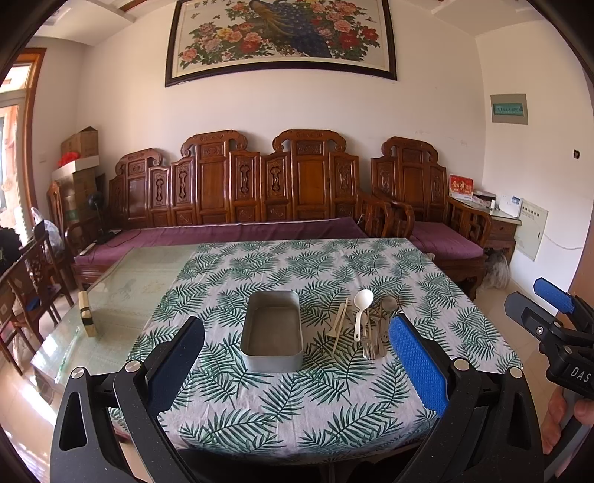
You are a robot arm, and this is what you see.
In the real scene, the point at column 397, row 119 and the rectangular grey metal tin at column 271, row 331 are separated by 6 feet, point to point.
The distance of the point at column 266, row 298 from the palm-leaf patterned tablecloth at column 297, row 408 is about 1 foot.
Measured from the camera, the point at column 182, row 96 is 4 feet away.
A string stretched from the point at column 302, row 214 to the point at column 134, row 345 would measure 4 feet.
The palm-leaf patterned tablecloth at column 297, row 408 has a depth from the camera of 1 foot.
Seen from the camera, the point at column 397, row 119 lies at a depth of 5 feet.
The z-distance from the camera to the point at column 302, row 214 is 5 feet.
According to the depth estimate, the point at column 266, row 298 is 2 feet from the camera.
